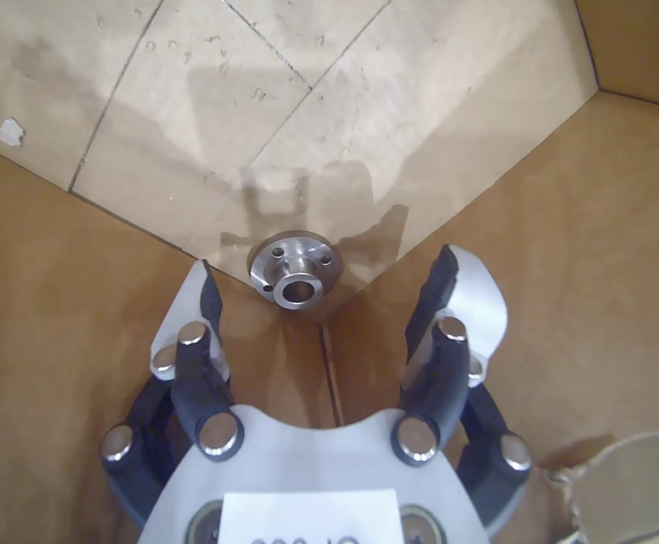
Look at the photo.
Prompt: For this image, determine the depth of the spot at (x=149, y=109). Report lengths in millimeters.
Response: The spot at (x=149, y=109) sits about 107 mm away.

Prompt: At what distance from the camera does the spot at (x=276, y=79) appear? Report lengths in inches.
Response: 4.2 in, roughly.

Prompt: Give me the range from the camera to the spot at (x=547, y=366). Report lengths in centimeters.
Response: 11.7 cm or so.

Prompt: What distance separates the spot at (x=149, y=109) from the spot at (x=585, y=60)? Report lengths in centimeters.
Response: 21.2 cm or so.

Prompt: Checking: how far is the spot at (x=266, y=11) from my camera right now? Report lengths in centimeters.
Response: 9.0 cm from the camera.

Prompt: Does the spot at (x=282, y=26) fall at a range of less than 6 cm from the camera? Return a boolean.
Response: False

